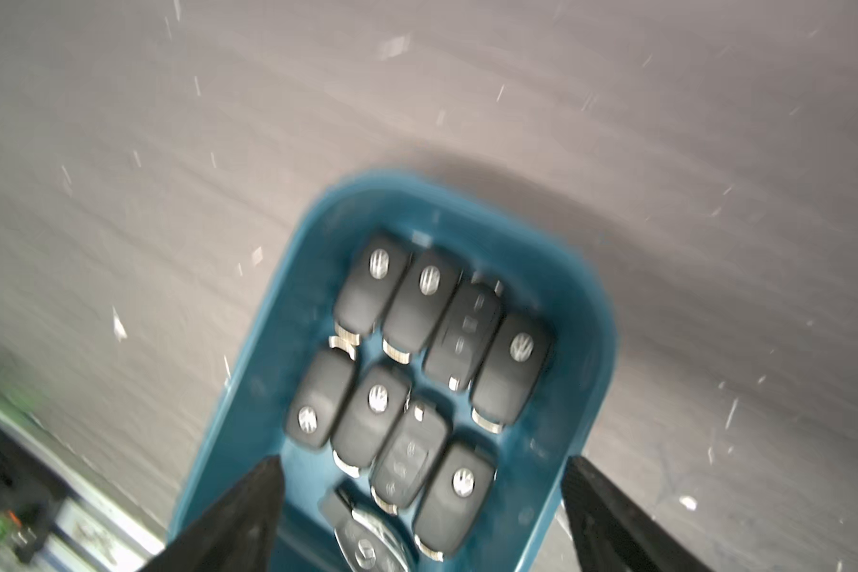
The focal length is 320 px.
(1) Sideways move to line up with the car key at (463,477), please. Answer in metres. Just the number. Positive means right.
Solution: +0.017
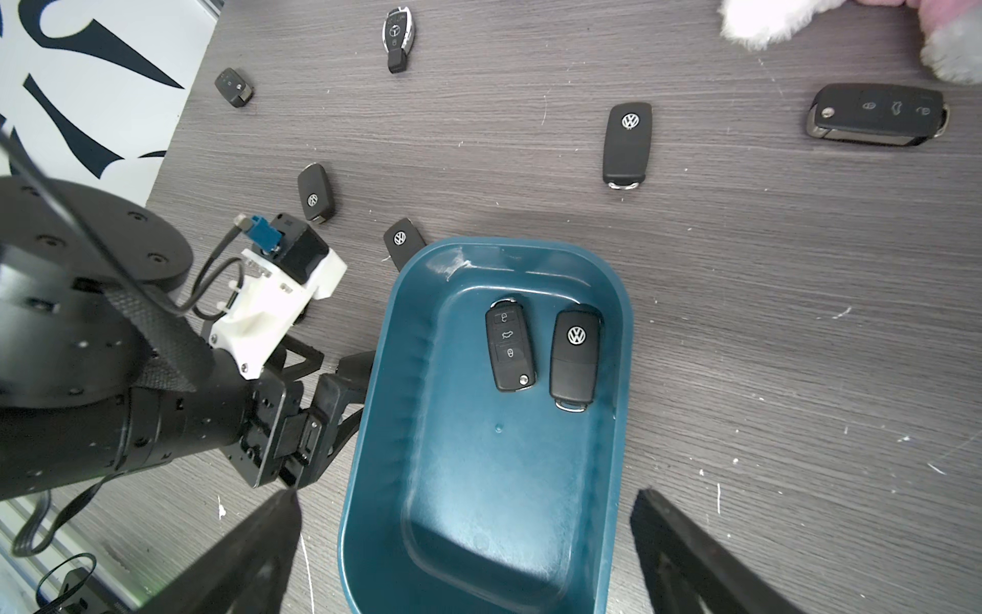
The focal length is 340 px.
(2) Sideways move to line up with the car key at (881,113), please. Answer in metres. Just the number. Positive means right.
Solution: +0.265
